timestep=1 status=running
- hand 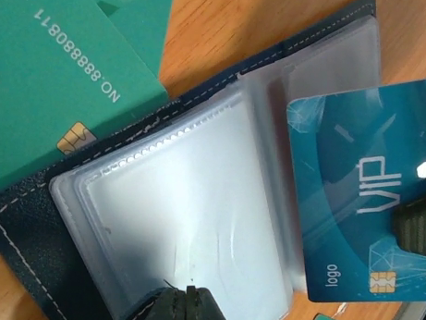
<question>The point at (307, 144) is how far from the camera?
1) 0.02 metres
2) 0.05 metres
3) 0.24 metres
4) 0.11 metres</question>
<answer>4) 0.11 metres</answer>
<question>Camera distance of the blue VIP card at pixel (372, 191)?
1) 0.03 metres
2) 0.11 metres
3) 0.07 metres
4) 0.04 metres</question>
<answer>2) 0.11 metres</answer>
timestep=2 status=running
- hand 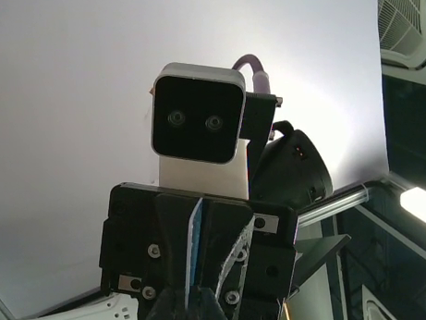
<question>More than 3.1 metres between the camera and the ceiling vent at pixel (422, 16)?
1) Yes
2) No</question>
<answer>2) No</answer>
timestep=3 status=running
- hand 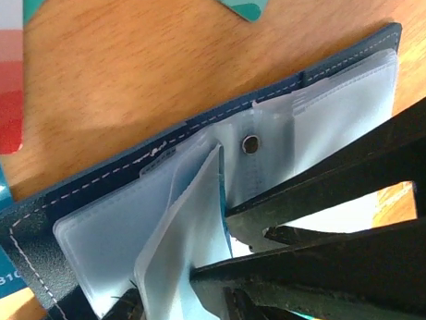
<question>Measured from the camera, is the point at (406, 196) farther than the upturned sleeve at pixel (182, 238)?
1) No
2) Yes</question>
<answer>2) Yes</answer>
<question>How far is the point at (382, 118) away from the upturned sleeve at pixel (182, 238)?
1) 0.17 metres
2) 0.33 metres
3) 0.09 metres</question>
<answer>3) 0.09 metres</answer>
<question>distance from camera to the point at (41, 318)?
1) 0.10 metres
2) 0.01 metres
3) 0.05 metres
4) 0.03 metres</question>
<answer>1) 0.10 metres</answer>
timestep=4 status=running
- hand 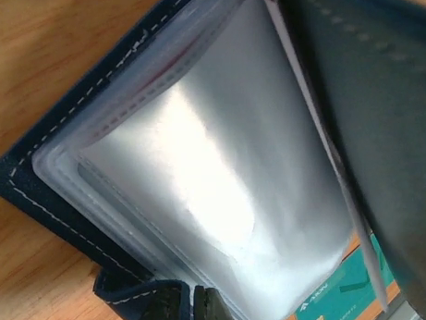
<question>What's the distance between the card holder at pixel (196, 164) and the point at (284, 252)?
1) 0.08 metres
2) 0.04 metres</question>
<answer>2) 0.04 metres</answer>
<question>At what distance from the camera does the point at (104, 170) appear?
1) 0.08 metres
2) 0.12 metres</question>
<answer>1) 0.08 metres</answer>
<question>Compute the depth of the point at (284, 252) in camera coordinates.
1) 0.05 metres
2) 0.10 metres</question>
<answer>2) 0.10 metres</answer>
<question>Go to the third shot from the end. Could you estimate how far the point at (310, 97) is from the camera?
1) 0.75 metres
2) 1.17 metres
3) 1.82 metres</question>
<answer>1) 0.75 metres</answer>
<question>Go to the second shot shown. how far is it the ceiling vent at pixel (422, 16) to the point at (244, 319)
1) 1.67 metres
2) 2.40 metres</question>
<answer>2) 2.40 metres</answer>
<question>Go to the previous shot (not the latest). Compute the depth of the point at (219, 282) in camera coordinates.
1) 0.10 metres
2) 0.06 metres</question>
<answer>1) 0.10 metres</answer>
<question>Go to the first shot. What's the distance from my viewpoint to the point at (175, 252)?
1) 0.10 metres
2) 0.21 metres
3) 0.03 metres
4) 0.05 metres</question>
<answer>1) 0.10 metres</answer>
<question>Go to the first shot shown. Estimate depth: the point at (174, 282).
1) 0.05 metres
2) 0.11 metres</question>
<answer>2) 0.11 metres</answer>
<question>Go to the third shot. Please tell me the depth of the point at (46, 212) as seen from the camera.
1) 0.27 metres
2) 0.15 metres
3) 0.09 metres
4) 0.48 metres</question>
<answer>3) 0.09 metres</answer>
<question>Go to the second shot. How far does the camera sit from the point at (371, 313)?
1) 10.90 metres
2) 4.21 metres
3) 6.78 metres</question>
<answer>2) 4.21 metres</answer>
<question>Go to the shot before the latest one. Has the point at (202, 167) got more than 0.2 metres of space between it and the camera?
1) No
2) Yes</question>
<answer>1) No</answer>
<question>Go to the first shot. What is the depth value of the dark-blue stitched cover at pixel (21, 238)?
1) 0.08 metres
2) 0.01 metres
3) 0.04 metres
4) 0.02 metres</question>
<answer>1) 0.08 metres</answer>
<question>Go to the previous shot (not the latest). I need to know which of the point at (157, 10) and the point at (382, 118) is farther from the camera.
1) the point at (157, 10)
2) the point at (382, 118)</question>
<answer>2) the point at (382, 118)</answer>
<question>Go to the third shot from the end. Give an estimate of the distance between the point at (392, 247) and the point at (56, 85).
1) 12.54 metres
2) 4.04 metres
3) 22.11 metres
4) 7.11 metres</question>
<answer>2) 4.04 metres</answer>
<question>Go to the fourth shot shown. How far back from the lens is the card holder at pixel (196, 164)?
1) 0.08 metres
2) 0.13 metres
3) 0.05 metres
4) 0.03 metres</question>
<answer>1) 0.08 metres</answer>
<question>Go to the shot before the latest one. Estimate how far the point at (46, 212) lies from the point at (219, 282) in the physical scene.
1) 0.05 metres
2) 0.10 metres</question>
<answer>1) 0.05 metres</answer>
